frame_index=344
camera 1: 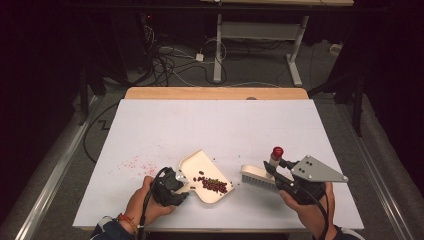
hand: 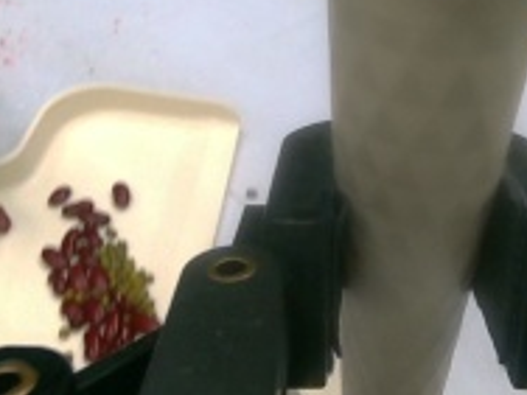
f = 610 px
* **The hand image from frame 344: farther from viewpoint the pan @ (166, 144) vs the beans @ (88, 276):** the pan
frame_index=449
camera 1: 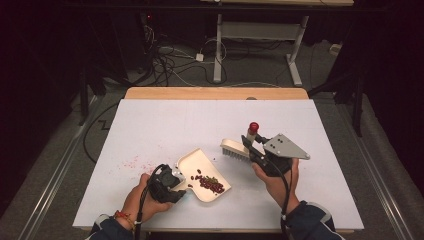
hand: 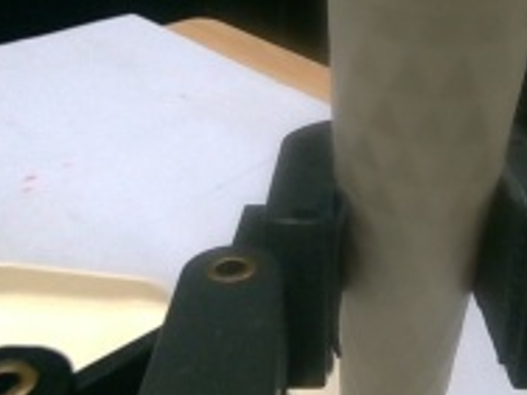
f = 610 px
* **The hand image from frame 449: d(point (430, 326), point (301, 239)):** 31 millimeters
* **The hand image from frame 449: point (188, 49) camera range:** 573 millimeters
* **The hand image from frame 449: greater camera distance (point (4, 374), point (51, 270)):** point (51, 270)
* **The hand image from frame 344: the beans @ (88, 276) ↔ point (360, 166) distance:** 237 millimeters
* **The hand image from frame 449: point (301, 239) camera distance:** 78 millimeters
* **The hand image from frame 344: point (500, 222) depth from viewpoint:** 83 millimeters
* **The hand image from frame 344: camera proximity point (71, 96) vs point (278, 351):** point (278, 351)
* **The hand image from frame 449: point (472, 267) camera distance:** 90 millimeters
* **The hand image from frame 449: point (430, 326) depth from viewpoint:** 95 millimeters
